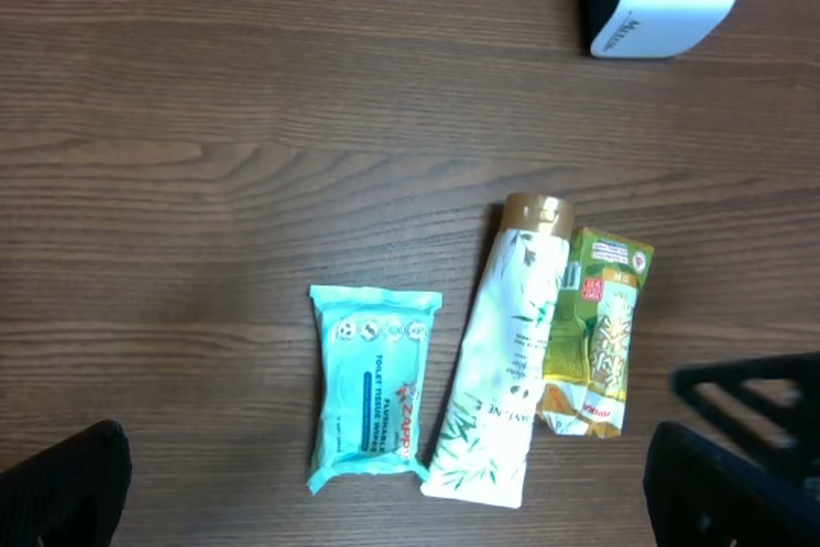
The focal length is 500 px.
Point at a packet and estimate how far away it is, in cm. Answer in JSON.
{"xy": [374, 321], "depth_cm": 31.9}
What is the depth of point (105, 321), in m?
0.32
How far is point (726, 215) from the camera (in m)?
0.39
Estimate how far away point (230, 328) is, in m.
0.33
